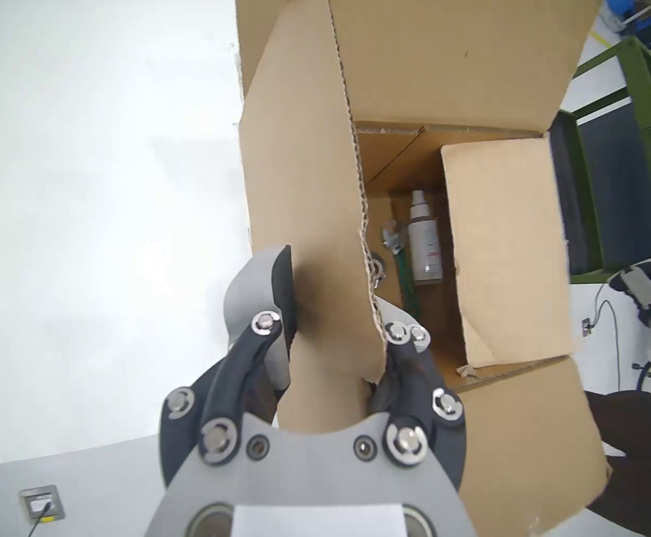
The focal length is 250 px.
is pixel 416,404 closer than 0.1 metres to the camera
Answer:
Yes.
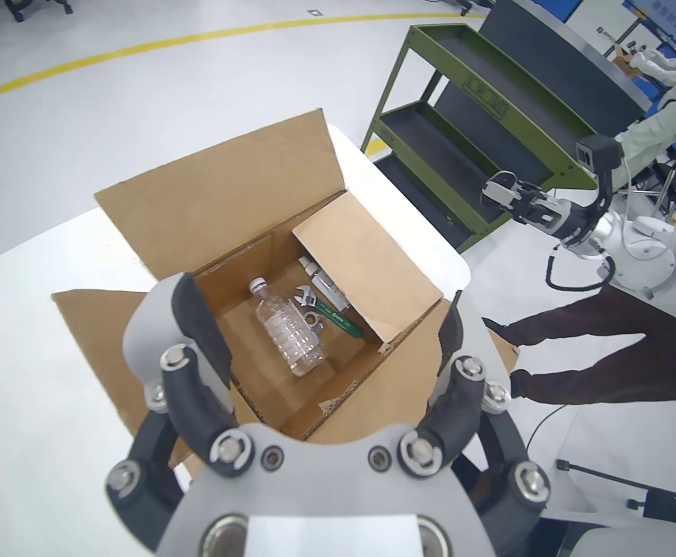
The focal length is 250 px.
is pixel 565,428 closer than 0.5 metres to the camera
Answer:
No.
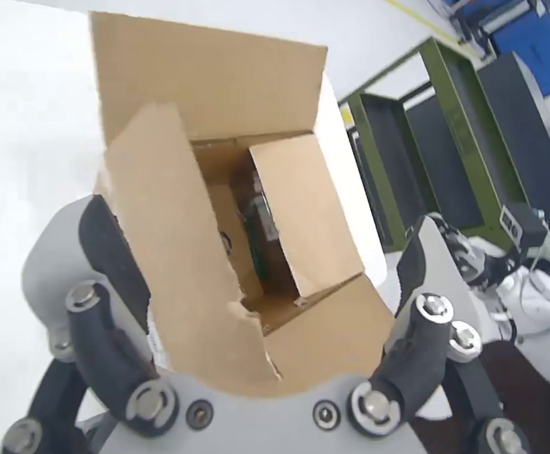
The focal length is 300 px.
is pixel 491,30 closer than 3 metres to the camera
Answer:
No.
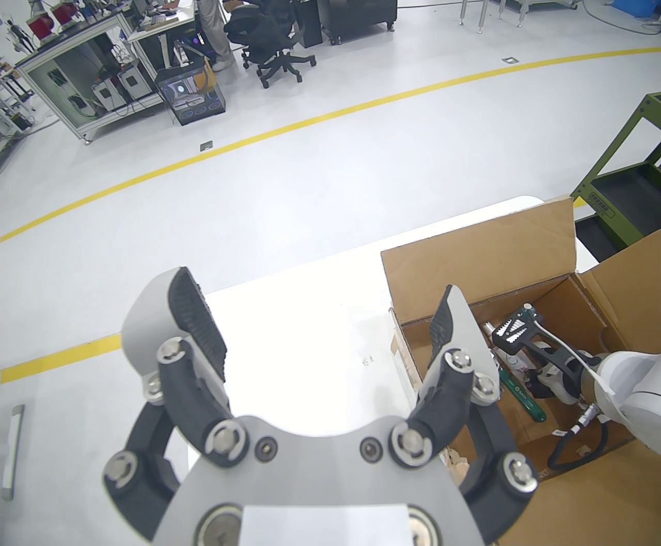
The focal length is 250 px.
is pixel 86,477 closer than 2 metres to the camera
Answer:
Yes.
